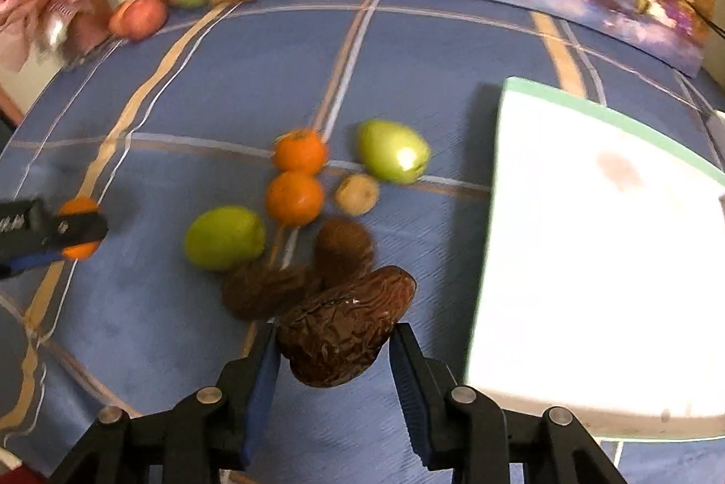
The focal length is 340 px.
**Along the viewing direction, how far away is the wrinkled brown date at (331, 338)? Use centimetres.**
10.4 centimetres.

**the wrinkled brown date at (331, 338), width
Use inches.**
1.2 inches.

